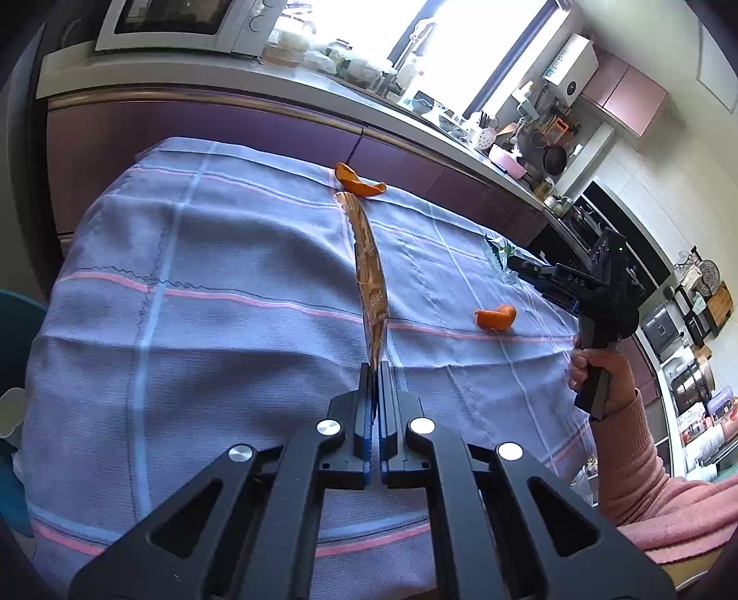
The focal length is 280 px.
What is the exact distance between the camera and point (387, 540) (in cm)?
11.8

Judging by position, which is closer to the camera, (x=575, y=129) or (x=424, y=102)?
(x=424, y=102)

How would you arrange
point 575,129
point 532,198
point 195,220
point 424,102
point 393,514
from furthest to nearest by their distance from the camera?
point 575,129 → point 532,198 → point 424,102 → point 195,220 → point 393,514

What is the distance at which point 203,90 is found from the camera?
342 mm

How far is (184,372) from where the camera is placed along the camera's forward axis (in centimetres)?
12.4

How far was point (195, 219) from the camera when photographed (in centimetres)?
18.9

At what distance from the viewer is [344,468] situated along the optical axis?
0.222 feet

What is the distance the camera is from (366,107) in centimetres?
54.8

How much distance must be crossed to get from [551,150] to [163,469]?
2489 mm

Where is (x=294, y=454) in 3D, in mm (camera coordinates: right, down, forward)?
(-21, 43, 67)

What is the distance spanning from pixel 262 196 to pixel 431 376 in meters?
0.235

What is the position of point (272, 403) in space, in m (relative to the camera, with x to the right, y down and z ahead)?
(-0.054, 0.058, 0.141)

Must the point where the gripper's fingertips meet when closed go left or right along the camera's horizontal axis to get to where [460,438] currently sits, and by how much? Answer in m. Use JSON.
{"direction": "right", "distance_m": 0.027}

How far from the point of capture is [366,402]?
0.096 metres

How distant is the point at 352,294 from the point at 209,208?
14.5 centimetres

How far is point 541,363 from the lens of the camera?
1.084ft

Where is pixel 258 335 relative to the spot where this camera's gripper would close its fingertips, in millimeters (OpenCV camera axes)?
(-69, -12, 33)

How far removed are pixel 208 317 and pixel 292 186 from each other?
20.3 centimetres

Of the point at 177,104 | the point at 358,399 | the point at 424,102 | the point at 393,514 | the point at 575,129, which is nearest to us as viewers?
the point at 358,399

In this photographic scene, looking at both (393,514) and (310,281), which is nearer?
(393,514)

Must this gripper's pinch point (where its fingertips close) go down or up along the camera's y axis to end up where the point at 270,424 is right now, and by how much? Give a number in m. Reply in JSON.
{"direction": "down", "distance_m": 0.033}

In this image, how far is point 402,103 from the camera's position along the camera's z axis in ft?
3.609

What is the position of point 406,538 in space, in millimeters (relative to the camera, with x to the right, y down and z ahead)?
(21, 142, 122)

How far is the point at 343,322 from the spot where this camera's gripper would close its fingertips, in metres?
0.086

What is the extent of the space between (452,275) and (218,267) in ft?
0.909

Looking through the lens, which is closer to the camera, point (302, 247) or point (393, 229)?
point (302, 247)

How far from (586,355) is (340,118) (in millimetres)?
640
